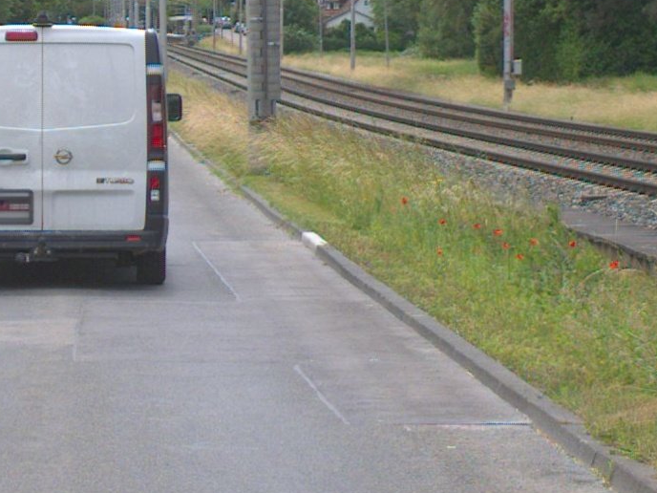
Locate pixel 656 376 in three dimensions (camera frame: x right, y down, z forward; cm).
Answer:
(154, 61, 1558)

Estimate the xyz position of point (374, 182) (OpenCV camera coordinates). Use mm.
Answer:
(472, -647, 33719)

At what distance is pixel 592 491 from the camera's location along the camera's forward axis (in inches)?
487

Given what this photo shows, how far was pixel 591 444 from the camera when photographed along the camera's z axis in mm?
13563

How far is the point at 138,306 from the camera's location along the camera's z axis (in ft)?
73.4

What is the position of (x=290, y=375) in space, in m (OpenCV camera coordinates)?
(-0.20, 0.68, 17.33)

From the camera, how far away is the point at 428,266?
2574cm

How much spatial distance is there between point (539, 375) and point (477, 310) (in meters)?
4.29

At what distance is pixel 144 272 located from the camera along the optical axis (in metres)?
23.7

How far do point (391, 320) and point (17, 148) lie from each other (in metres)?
3.45

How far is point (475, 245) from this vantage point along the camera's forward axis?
2637cm

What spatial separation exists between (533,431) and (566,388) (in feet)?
3.74

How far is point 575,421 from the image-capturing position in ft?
46.7

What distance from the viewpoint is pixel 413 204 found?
1231 inches

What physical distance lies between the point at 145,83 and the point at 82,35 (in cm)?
56

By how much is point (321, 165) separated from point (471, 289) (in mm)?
15820

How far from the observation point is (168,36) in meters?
23.1
